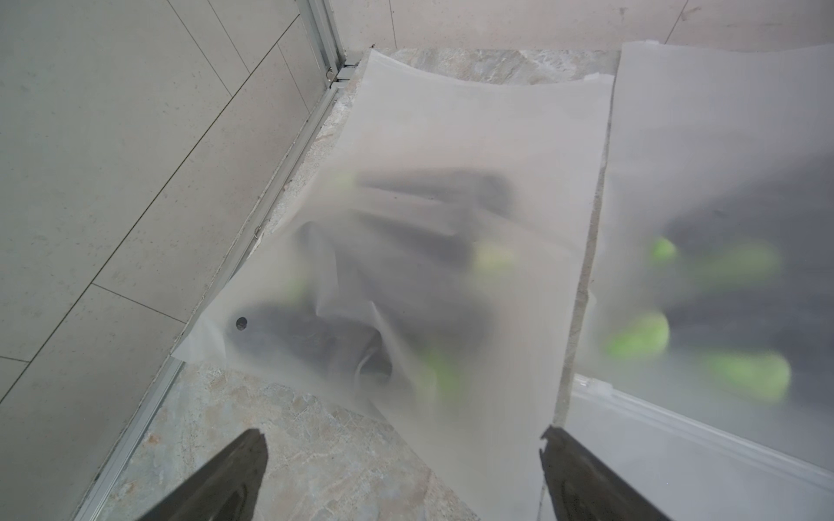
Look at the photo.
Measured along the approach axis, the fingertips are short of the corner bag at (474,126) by 23 centimeters.
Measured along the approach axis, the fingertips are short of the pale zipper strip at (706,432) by 4 centimeters.
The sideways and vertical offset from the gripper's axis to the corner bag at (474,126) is 6 centimeters to the right and 8 centimeters up.
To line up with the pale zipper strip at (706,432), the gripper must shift right.
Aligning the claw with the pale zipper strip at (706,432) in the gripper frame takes 16 centimeters to the right and 5 centimeters down.
